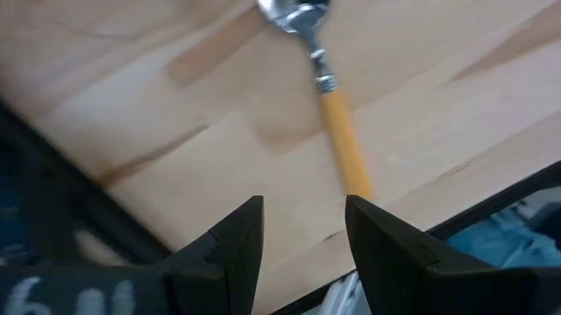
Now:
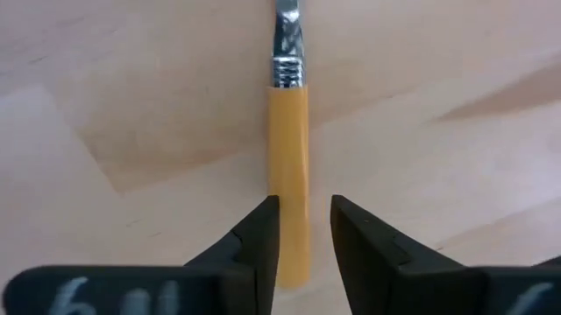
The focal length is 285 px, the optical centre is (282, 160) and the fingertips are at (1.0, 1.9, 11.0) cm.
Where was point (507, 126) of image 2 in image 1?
[497, 75]
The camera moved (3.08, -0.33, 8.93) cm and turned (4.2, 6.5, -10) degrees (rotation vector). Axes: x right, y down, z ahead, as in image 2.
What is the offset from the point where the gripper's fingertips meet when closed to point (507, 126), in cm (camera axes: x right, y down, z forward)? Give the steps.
Match in image 1: (497, 75)
Lens distortion: small
Without the rotation = (497, 75) rotated by (-4.2, -6.5, 10) degrees = (456, 135)
Shift in x = 456 - 507 = -51 px
Pixels from centre = 456 - 282 = 174 px
Depth = (focal length * move right - pixels from centre * move ahead) / shift = (285 * 3.08 - 174 * 8.93) / (-51) = (877.8 - 1553.82) / (-51) = -676.02 / (-51) = 13.3 cm
Right of the camera ≈ 10.7 cm
Down from the camera ≈ -1.6 cm
From the fingertips = (right, down, depth) - fingertips = (10.7, -1.6, 13.3) - (1.0, 1.9, 11.0) = (9.7, -3.5, 2.3) cm
Between the fingers? no
